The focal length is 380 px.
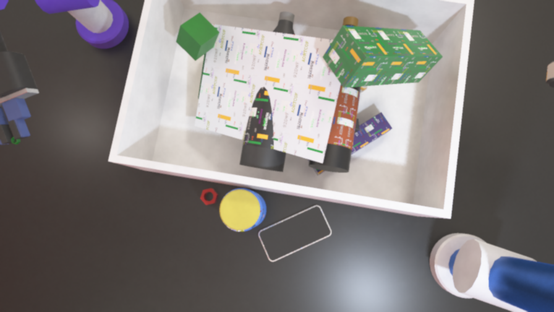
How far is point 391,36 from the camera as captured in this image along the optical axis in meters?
0.630

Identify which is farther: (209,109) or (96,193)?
(96,193)

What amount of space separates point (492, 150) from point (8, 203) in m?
1.070

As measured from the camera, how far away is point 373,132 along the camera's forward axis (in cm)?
78.6

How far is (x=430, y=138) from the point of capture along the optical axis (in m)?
0.762

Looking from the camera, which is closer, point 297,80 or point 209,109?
point 297,80

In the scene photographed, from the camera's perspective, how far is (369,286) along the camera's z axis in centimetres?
78.6

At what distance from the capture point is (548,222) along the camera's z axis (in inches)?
31.11

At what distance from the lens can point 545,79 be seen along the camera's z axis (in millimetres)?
831

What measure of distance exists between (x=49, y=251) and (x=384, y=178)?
0.743m

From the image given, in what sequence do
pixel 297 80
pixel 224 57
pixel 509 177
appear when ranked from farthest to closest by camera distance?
pixel 509 177 → pixel 224 57 → pixel 297 80

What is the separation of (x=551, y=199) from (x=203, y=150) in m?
0.751

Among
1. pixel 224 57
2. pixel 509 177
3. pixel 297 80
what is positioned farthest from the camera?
pixel 509 177

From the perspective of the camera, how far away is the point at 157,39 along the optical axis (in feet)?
2.506

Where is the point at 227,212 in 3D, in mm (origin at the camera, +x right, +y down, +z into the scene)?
(-90, 101, 684)

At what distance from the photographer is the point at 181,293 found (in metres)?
0.799

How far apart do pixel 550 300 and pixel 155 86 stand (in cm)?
74.6

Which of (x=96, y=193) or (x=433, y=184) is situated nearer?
(x=433, y=184)

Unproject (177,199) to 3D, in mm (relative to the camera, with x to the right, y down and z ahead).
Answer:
(-217, 95, 826)

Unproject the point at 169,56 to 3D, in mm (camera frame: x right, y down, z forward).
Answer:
(-239, -220, 836)

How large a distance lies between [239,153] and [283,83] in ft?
0.692

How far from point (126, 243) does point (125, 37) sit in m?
0.472

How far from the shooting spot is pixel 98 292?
805 millimetres
